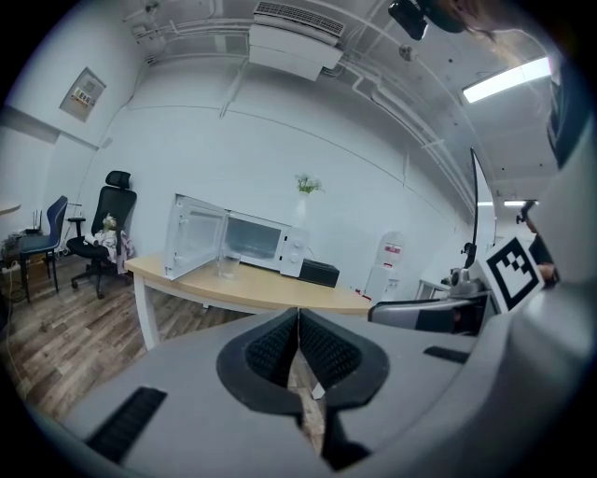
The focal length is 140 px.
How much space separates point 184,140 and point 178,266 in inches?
64.01

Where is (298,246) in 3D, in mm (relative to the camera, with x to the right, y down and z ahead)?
(3, 40, 672)

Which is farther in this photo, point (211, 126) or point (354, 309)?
point (211, 126)

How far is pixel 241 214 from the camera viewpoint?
2.197ft

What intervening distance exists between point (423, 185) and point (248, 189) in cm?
295.6

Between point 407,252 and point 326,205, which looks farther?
point 407,252

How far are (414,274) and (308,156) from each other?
2.67 metres

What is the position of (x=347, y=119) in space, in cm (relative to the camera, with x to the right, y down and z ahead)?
(68.3, -165.6, 155.8)

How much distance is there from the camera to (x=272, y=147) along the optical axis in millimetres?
1357

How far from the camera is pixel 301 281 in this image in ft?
2.26

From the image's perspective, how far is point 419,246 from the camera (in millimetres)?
2090

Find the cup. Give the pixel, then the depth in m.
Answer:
[228, 265], 0.476 m

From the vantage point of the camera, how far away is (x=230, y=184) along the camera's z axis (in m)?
1.28

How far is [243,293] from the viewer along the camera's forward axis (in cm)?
42.1

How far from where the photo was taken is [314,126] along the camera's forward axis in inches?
57.27

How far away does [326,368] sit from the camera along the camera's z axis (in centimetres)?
6.4

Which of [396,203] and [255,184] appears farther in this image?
[396,203]

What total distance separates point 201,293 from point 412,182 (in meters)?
2.99
